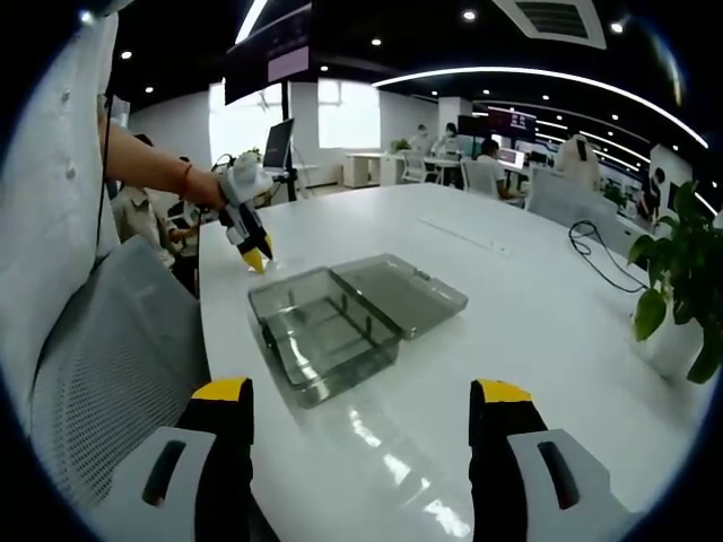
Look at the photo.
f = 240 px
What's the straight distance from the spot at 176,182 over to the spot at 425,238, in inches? 20.4 in
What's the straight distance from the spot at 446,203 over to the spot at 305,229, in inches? 21.8 in
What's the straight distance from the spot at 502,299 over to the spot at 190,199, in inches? 21.0 in
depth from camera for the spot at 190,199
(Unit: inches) 12.1 in
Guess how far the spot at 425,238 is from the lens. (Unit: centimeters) 53.7 cm
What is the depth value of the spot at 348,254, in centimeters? 46.6 cm
